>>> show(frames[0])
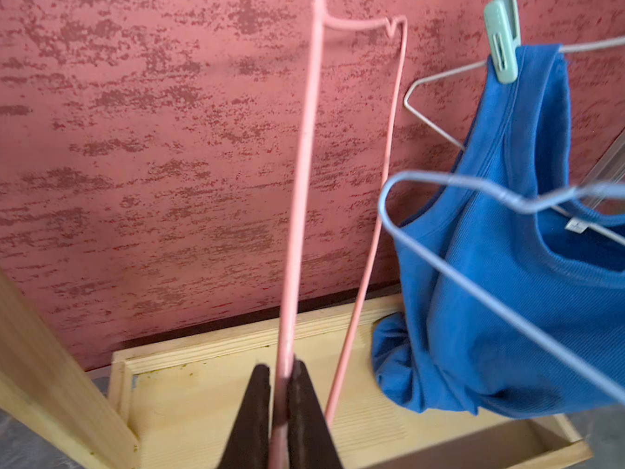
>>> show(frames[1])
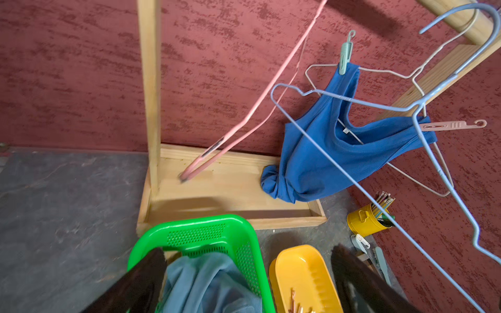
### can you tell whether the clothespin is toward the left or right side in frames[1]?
right

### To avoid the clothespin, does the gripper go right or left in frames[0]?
left

